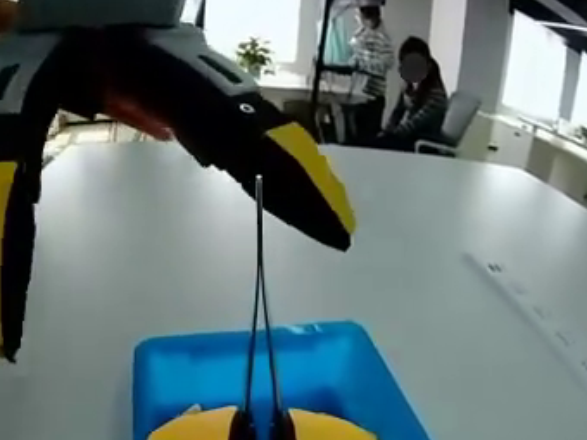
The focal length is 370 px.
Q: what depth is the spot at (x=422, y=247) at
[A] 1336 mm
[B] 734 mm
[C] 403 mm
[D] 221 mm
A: C
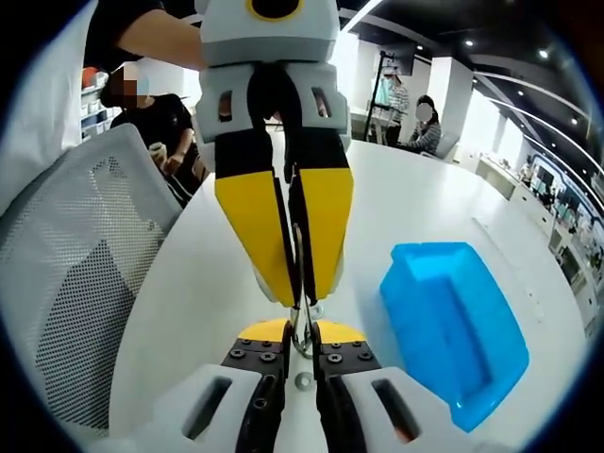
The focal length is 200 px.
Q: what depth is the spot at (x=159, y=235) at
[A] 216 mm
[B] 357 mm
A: A
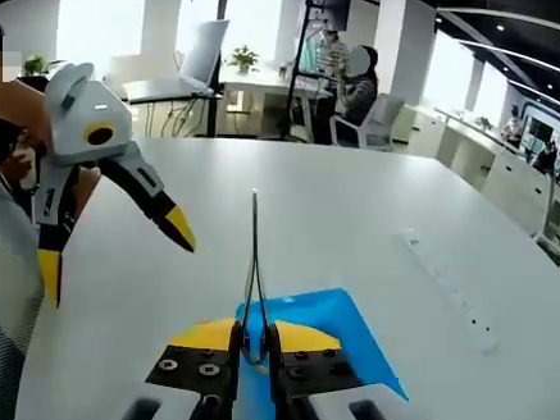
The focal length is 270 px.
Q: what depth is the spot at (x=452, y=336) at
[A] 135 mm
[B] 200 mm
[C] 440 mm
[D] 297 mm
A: D
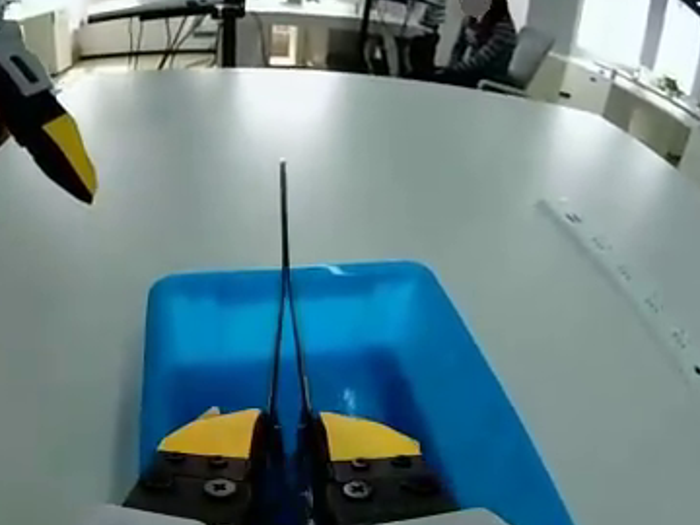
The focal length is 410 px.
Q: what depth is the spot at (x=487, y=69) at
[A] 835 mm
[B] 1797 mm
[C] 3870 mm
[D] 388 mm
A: B
